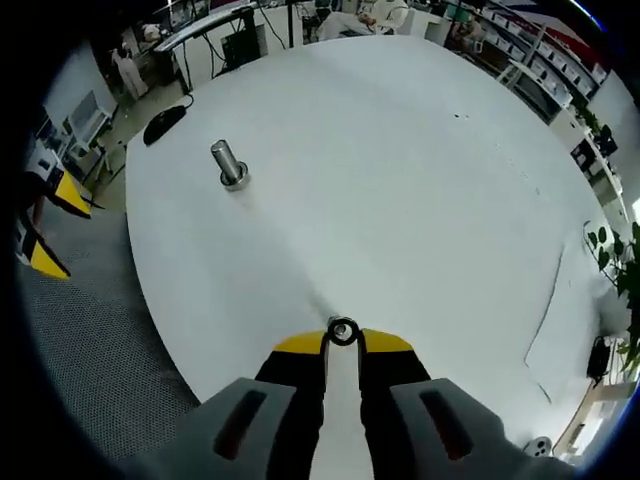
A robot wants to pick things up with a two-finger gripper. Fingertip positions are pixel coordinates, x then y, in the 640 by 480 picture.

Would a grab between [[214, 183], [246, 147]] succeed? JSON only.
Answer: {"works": true}

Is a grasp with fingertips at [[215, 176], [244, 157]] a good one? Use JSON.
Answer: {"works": true}

